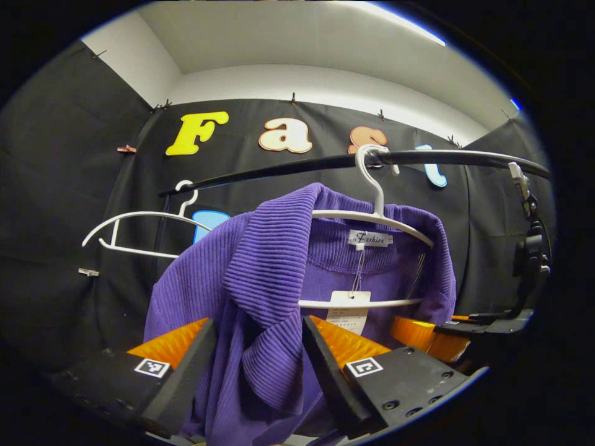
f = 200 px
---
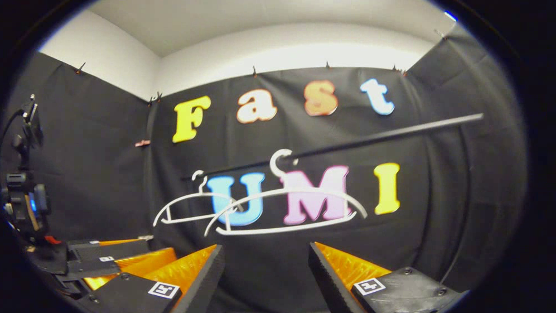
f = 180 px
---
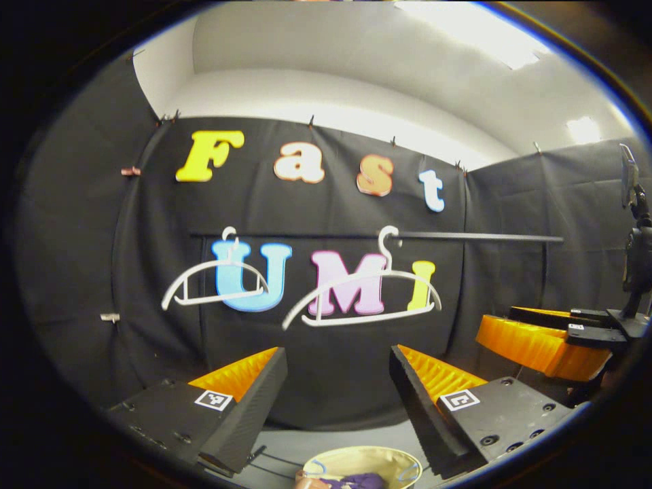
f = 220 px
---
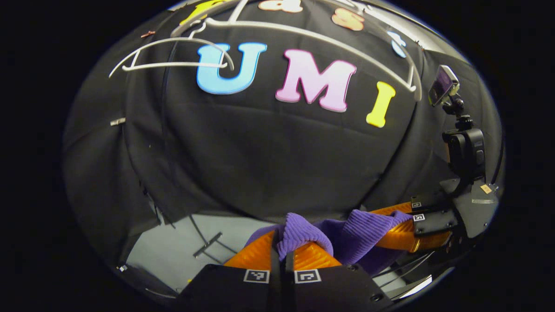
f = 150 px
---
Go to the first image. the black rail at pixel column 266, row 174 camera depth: 0.271 m.
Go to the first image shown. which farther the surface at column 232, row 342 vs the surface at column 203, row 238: The surface at column 203, row 238.
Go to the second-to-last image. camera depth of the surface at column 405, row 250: 1.010 m.
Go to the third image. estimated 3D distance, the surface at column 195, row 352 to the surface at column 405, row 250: 1.141 m.
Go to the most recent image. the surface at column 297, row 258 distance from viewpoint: 0.080 m.
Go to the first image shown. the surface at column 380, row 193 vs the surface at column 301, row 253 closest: The surface at column 301, row 253.
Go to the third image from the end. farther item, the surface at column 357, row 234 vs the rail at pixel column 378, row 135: The rail at pixel column 378, row 135.
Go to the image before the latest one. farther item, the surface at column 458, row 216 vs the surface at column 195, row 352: The surface at column 458, row 216.
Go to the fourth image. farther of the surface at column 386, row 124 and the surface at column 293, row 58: The surface at column 386, row 124.
